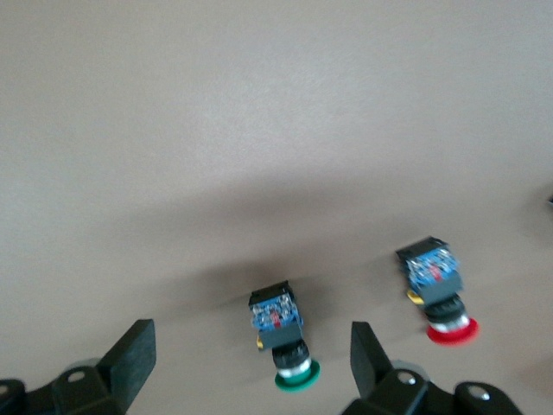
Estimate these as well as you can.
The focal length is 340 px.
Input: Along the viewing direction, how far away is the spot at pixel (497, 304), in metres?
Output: 0.283 metres
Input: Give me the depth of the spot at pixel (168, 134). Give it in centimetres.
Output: 25.8 centimetres
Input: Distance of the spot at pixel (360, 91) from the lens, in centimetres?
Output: 25.4 centimetres
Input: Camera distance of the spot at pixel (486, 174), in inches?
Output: 10.4 inches
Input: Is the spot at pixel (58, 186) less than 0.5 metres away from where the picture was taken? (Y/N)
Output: Y
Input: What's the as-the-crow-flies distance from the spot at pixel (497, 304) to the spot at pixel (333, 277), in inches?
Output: 5.7 inches
